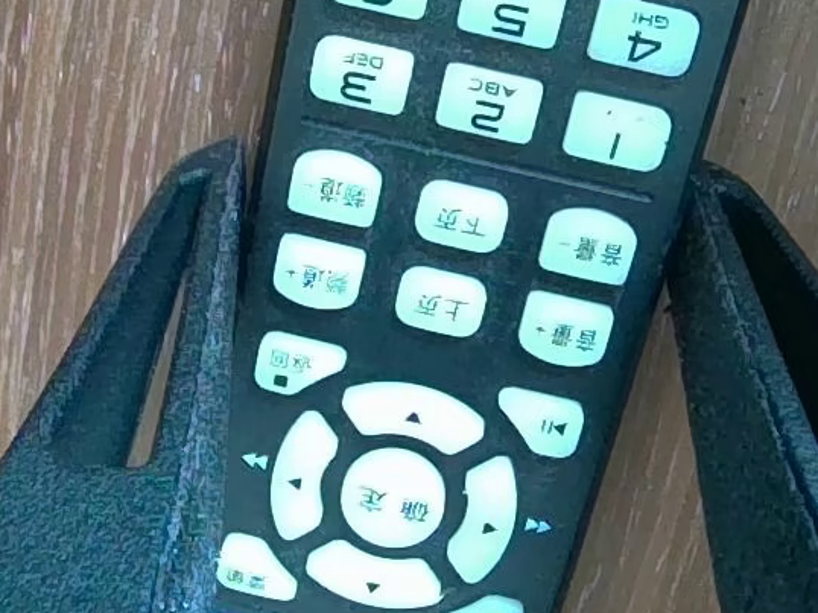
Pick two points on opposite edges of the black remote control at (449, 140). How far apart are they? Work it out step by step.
Real size ≈ 4.8 cm
Edges: (276, 89), (678, 209)
Size in pixels = sqrt((678 - 276)^2 + (209 - 89)^2) = 420 px
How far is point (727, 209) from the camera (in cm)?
11.4
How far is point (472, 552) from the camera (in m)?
0.123
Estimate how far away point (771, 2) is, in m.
0.124
